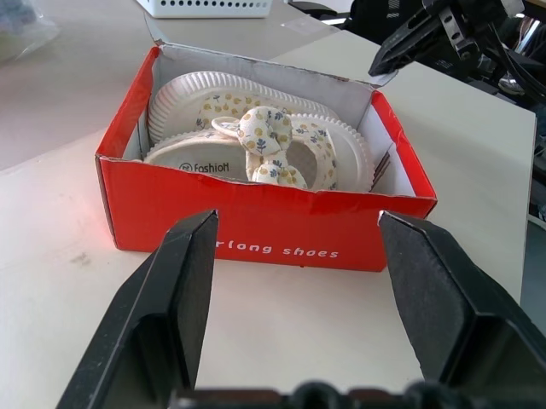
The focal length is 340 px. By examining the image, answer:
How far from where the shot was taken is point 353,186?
0.823 feet

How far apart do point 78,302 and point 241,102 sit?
18.0 cm

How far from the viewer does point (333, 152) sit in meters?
0.253

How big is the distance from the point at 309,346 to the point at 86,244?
150 mm

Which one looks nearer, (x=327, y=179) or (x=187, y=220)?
(x=187, y=220)

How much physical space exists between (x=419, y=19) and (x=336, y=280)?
23.4cm

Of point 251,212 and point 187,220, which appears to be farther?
point 251,212

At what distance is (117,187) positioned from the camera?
0.180 m

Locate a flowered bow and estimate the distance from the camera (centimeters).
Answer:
(266, 146), 21.1 centimeters

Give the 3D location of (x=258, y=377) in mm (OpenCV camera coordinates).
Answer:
(-7, 89, 174)

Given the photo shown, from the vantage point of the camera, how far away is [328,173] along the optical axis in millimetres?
242

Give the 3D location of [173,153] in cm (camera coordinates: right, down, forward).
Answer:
(-6.4, -3.4, 21.9)

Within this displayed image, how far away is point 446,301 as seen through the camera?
6.7 centimetres

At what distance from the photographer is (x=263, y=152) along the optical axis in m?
0.210

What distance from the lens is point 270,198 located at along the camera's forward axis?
18.8 cm

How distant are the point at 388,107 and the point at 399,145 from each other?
4.2 centimetres

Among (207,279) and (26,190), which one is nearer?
(207,279)

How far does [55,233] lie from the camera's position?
0.212 meters
